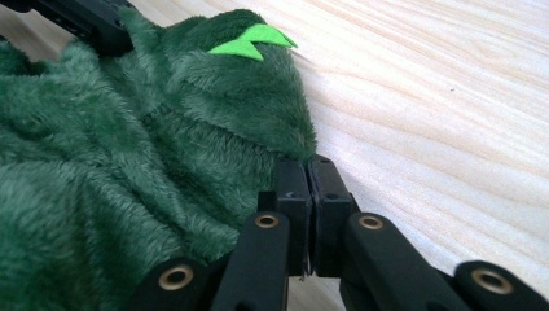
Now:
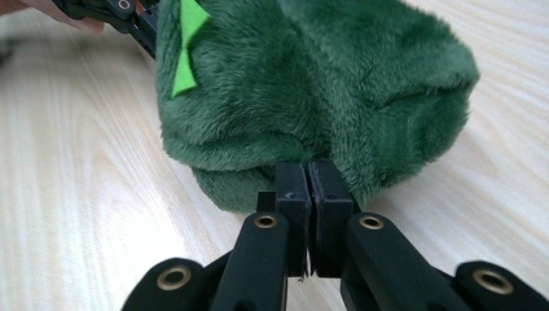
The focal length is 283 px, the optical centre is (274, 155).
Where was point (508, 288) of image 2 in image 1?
on the gripper
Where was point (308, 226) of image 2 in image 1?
on the gripper
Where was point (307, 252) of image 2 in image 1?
on the gripper
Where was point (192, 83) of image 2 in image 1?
moved
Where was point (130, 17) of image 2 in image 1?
moved
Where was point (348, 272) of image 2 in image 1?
on the gripper
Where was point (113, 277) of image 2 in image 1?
out of view
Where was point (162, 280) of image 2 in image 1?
on the gripper
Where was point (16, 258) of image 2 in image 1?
out of view
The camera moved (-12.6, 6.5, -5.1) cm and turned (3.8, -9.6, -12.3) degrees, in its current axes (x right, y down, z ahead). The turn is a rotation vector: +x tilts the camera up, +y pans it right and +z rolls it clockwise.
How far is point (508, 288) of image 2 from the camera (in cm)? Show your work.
Same point in image 1: it moves with the camera, so can't triangulate
Depth ≈ 5.0 cm
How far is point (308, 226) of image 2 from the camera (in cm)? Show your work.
Same point in image 1: it moves with the camera, so can't triangulate
Depth ≈ 7.5 cm
